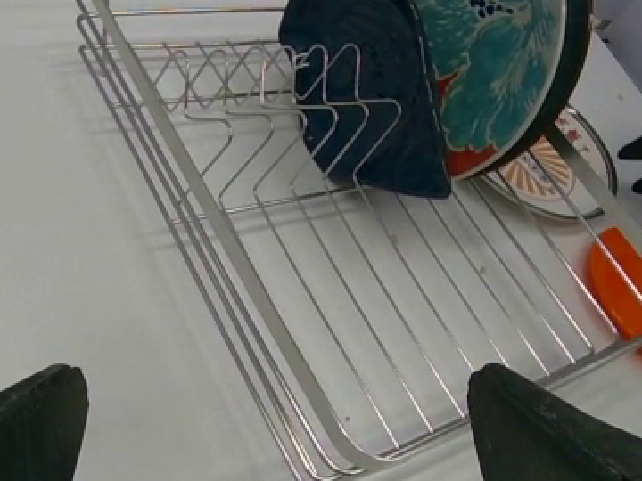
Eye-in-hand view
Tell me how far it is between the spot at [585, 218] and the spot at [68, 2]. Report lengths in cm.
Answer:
approx. 50.1 cm
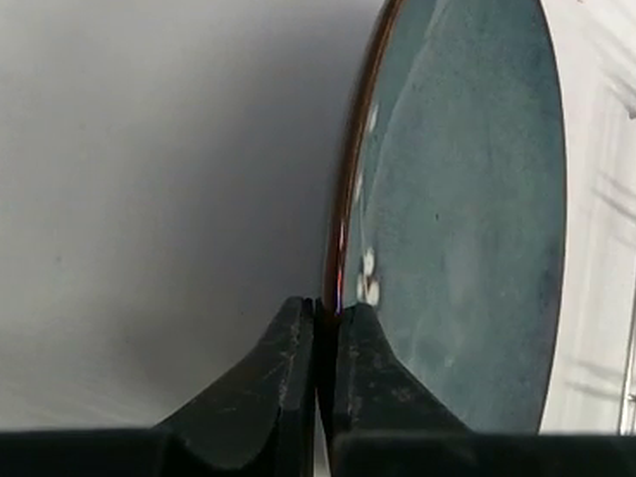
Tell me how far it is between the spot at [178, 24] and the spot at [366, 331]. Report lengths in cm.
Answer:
approx. 13.7 cm
